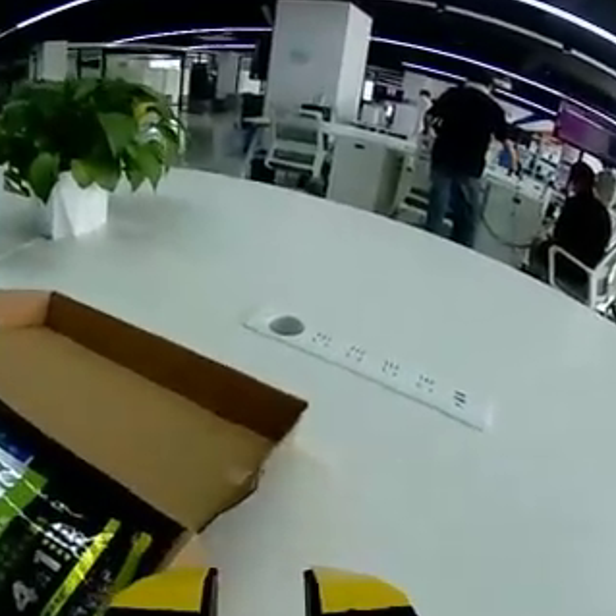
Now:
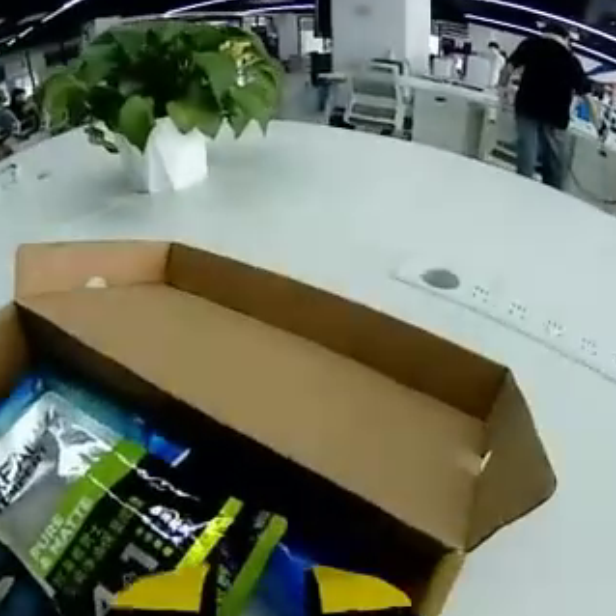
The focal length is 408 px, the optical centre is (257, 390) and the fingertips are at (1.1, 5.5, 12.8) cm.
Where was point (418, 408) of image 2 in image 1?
[215, 434]
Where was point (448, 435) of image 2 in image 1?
[236, 456]
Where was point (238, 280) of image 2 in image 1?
[100, 327]
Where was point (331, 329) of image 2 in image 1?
[165, 370]
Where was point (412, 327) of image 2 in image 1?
[227, 368]
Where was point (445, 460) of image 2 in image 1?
[218, 473]
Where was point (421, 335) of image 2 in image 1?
[234, 374]
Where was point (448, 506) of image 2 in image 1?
[202, 506]
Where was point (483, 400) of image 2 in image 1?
[278, 428]
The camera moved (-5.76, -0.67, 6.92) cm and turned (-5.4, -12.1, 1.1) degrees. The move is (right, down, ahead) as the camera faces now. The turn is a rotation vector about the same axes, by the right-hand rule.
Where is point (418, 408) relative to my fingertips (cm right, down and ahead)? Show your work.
Same point in image 1: (215, 434)
Lens distortion: too large to triangulate
Depth by eye ≈ 23.0 cm
Right of the camera ≈ 9.6 cm
Down from the camera ≈ 1.1 cm
From the fingertips = (right, down, depth) - fingertips = (9.6, 1.1, 23.0) - (1.1, 5.5, 12.8) = (8.5, -4.4, 10.2) cm
Between the fingers? no
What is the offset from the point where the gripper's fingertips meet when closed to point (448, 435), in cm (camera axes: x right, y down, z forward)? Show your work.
Same point in image 1: (236, 456)
Lens distortion: too large to triangulate
Depth by eye ≈ 20.2 cm
Right of the camera ≈ 10.3 cm
Down from the camera ≈ 2.4 cm
From the fingertips = (right, down, depth) - fingertips = (10.3, 2.4, 20.2) - (1.1, 5.5, 12.8) = (9.2, -3.1, 7.4) cm
Between the fingers? no
